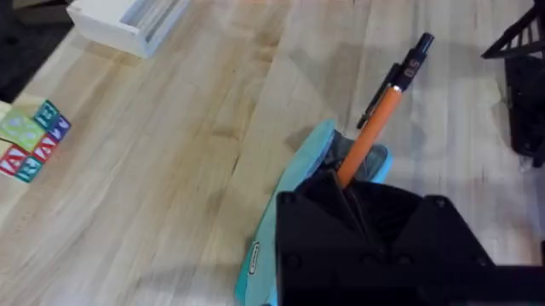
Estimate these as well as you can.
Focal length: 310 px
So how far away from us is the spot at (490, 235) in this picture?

~15.7 inches

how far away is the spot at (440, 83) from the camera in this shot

~19.7 inches

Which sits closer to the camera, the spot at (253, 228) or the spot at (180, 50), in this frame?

The spot at (253, 228)

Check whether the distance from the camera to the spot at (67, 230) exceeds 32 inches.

No

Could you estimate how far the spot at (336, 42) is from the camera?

~20.5 inches

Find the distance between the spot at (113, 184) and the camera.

~15.3 inches

